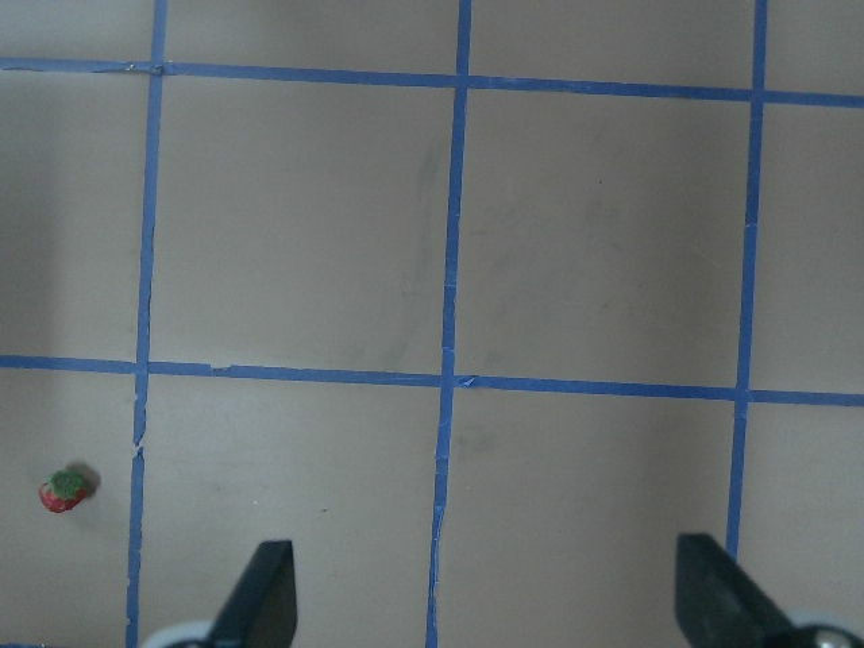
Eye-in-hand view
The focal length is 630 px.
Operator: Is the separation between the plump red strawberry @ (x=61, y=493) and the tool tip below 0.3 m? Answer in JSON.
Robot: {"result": false}
